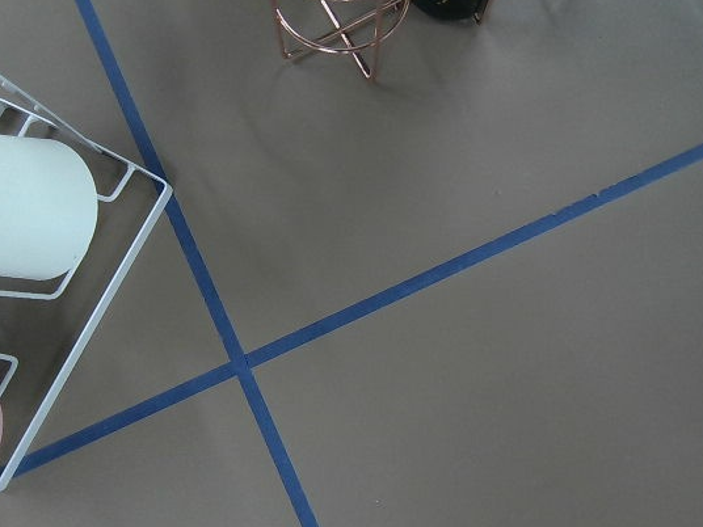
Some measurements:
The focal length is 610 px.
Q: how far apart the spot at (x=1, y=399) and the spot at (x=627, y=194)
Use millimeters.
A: 446
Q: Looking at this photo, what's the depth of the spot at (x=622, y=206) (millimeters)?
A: 423
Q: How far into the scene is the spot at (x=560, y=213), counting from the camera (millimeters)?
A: 422
